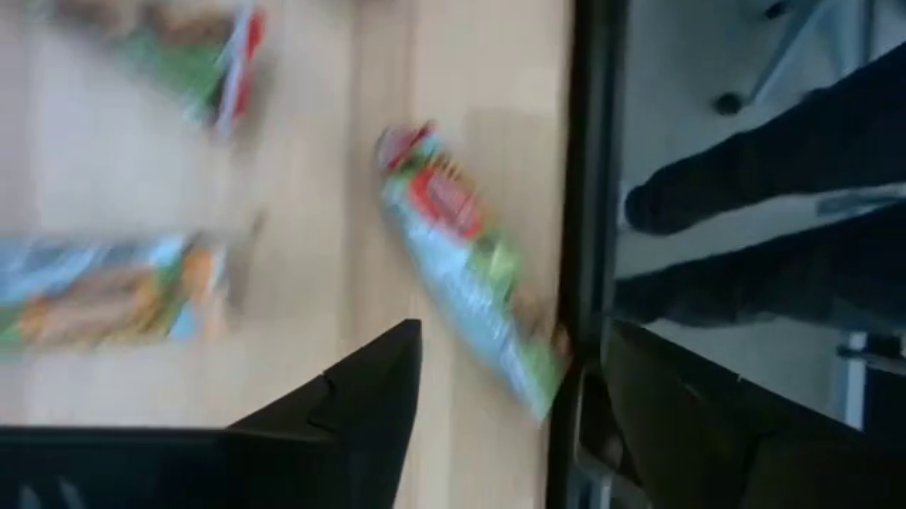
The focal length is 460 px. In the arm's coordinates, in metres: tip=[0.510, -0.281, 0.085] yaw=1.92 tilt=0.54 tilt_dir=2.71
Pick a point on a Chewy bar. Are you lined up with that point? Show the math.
Chewy bar: pixel (463, 253)
Where the gripper would land: (403, 310)
Offset right in the picture: about 0.018 m
Offset up in the picture: about 0.022 m
Picture right, in the arm's axes = (cos(yaw), sin(yaw)) = (cos(1.92), sin(1.92)) = (-0.342, 0.940)
Picture up, in the arm's axes = (-sin(yaw), cos(yaw)) = (-0.940, -0.342)
Move = offset right * picture right + offset up * picture up = 0.018 * (-0.342, 0.940) + 0.022 * (-0.940, -0.342) = (-0.027, 0.009) m
Goal = tip + move = (0.510, -0.281) + (-0.027, 0.009) = (0.483, -0.272) m
Length of the move = sqrt((-0.027)^2 + 0.009^2) = 0.028 m
Lined up (within 0.02 m)? 0.028 >= 0.02, so no
